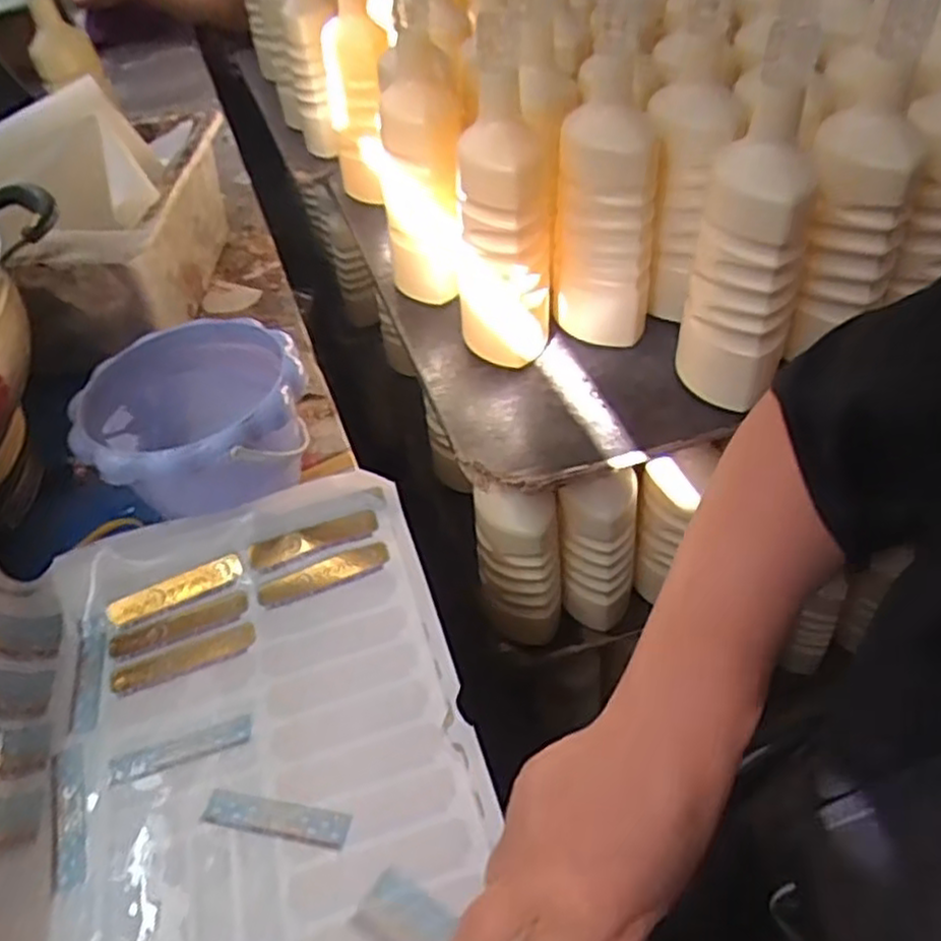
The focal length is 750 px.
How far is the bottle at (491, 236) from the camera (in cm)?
60.5
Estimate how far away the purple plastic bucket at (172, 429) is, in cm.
56.7
